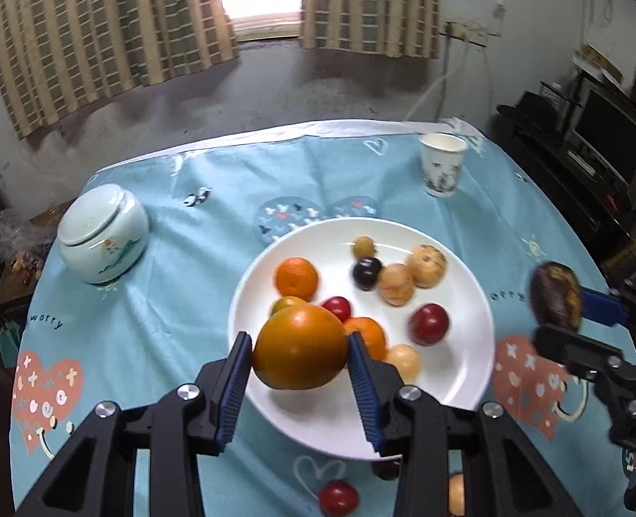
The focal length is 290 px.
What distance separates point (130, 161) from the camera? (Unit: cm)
47.4

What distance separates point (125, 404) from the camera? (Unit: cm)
20.7

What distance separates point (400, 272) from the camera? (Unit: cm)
26.8

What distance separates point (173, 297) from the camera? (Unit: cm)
28.9

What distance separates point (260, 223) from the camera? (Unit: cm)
36.0

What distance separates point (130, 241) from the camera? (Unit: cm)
29.2

